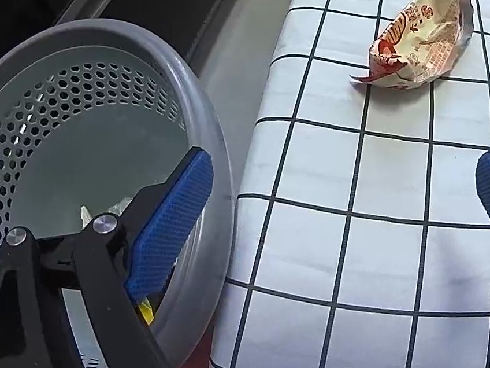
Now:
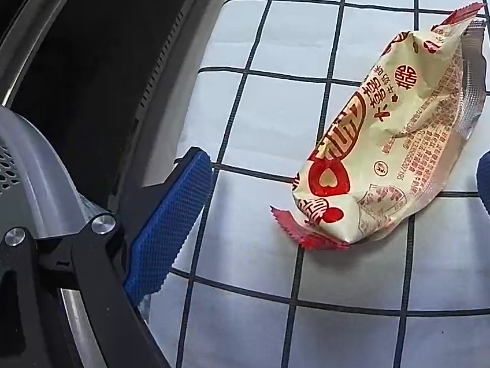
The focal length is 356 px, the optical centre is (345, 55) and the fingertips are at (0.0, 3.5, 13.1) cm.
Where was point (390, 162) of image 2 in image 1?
[419, 55]
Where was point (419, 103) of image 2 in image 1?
[434, 26]
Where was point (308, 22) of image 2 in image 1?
out of view
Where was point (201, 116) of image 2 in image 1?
[297, 32]
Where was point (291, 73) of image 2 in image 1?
[354, 12]
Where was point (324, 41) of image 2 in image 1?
out of view
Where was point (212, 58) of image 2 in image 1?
[300, 2]
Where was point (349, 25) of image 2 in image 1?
out of view
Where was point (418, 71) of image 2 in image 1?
[434, 9]
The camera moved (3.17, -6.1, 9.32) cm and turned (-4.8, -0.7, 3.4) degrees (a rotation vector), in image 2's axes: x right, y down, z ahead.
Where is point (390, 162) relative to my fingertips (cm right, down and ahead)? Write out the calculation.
Match in image 1: (419, 55)
Lens distortion: small
Corrected for the turn = (419, 55) rotated by (4.8, 0.7, -3.4) degrees = (423, 21)
Parallax in y = 21 − 162 = -141 px
Pixels from centre = 21 − 55 = -34 px
Depth = (focal length × move down − pixels from centre × move ahead) ÷ parallax = (356 × (-6.1) − (-34) × 9.32) ÷ (-141) = (-2171.6 − (-316.88)) ÷ (-141) = -1854.72 ÷ (-141) = 13.2 cm
Right of the camera ≈ 1.7 cm
Down from the camera ≈ 4.1 cm
Offset = (right, down, depth) − fingertips = (1.7, 4.1, 13.2) − (0.0, 3.5, 13.1) = (1.7, 0.6, 0.1) cm
If I closed now, would that point be between the fingertips? yes
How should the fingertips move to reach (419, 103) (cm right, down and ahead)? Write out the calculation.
Match in image 1: (434, 26)
Lens distortion: small
Corrected for the turn = (434, 26) rotated by (4.8, 0.7, -3.4) degrees = (437, -10)
Parallax in y = -10 − 103 = -113 px
Pixels from centre = -10 − 55 = -65 px
Depth = (focal length × move down − pixels from centre × move ahead) ÷ parallax = (356 × (-6.1) − (-65) × 9.32) ÷ (-113) = (-2171.6 − (-605.8)) ÷ (-113) = -1565.8 ÷ (-113) = 13.9 cm
Right of the camera = (x − centre x) × depth ÷ focal length = (419 − 345) × 13.9 ÷ 356 = 2.9 cm
Down from the camera = (y − centre y) × depth ÷ focal length = (103 − 55) × 13.9 ÷ 356 = 1.9 cm
Offset = (right, down, depth) − fingertips = (2.9, 1.9, 13.9) − (0.0, 3.5, 13.1) = (2.9, -1.6, 0.8) cm
If I closed now, would that point be between the fingertips? maybe
